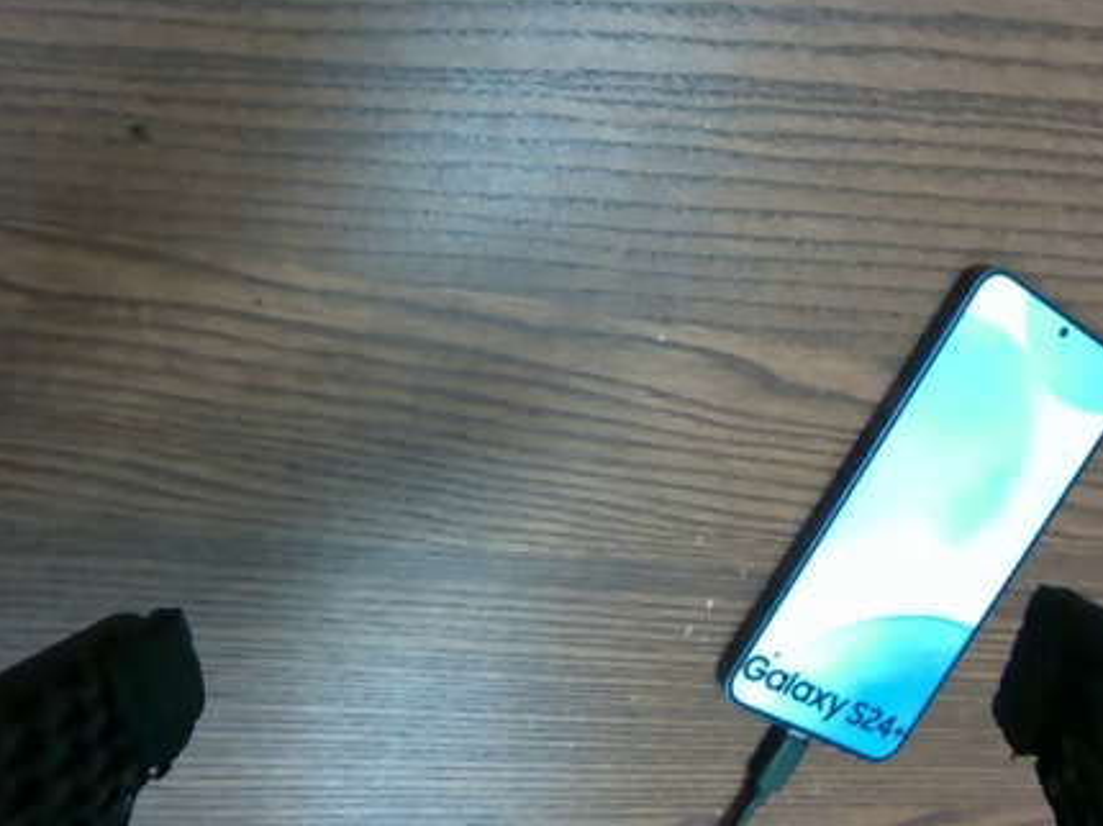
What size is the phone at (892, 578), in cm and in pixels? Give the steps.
Physical span: about 15.5 cm
Opposite edges: (797, 730), (1060, 314)
Apparent span = sqrt((1060 - 797)^2 + (730 - 314)^2) = 492 px
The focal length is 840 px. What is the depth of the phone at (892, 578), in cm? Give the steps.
Distance = focal length * physical span / apparent span = 840 * 15.5 / 492 = 26.5 cm
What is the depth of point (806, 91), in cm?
22.7
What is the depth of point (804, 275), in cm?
24.0
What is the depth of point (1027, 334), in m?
0.25
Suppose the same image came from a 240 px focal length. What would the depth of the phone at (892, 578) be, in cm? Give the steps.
Distance = focal length * physical span / apparent span = 240 * 15.5 / 492 = 7.6 cm
